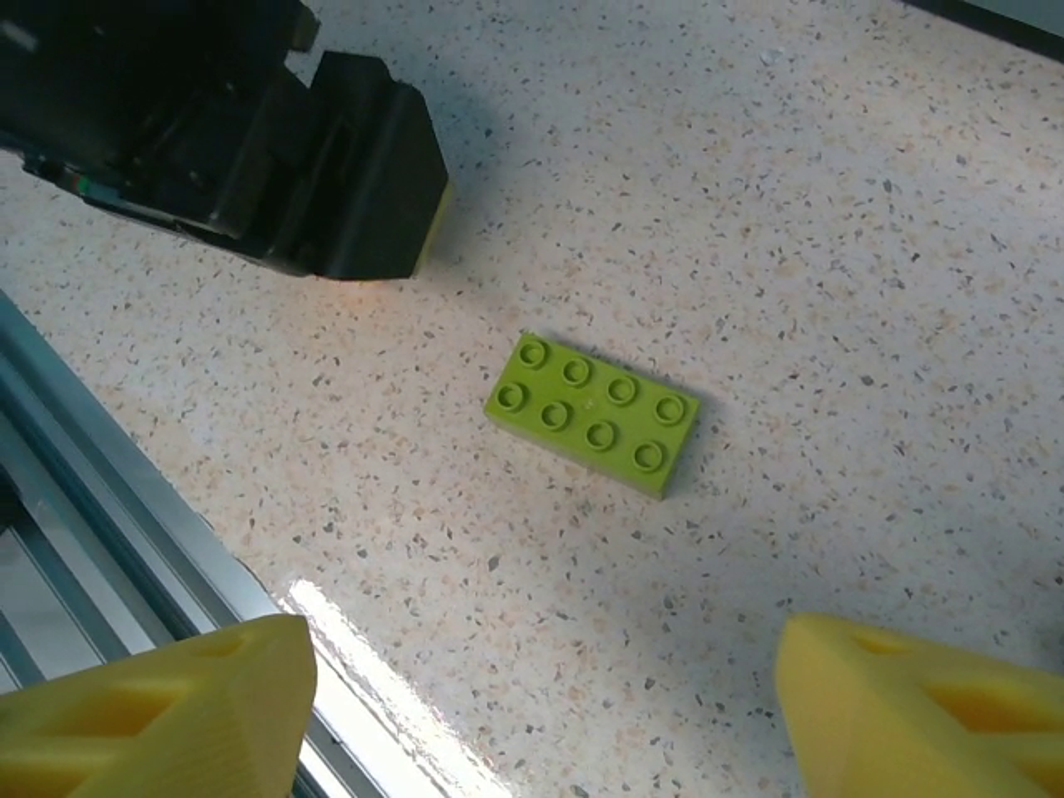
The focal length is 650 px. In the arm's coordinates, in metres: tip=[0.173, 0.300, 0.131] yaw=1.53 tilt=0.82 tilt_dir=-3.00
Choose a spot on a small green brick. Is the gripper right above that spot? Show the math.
Small green brick: at (610, 419)
Going straight down, the gripper lands at: (613, 640)
Error right in the picture ≈ 0.003 m
Error up in the picture ≈ 0.066 m
Picture right, in the arm's axes = (cos(yaw), sin(yaw)) = (cos(1.53), sin(1.53)) = (0.041, 0.999)
Picture up, in the arm's axes = (-sin(yaw), cos(yaw)) = (-0.999, 0.041)
Move = error right × picture right + error up × picture up = 0.003 × (0.041, 0.999) + 0.066 × (-0.999, 0.041) = (-0.066, 0.006) m
Goal = tip + move = (0.173, 0.300) + (-0.066, 0.006) = (0.107, 0.306) m
Length of the move = √((-0.066)² + 0.006²) = 0.066 m
Lined up (within 0.02 m)? 0.066 ≥ 0.02, so no
